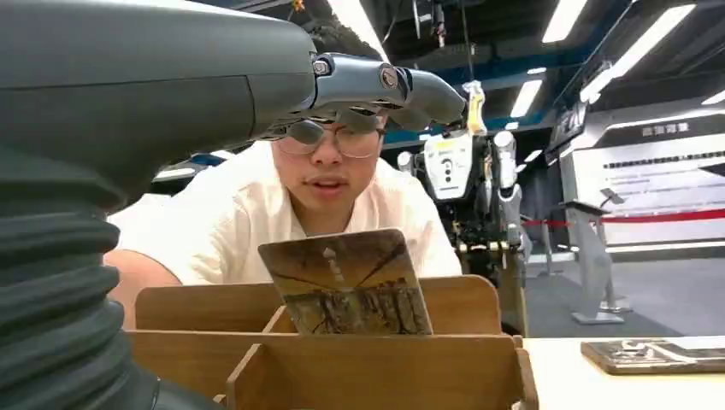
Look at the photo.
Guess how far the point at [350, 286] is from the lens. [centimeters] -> 13.0
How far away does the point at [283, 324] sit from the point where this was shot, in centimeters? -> 16.6
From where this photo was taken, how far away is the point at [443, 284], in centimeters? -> 15.3
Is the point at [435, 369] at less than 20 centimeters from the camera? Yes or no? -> Yes.
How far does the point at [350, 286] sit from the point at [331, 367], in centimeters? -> 3.7
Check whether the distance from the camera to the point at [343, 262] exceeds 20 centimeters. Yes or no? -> No.
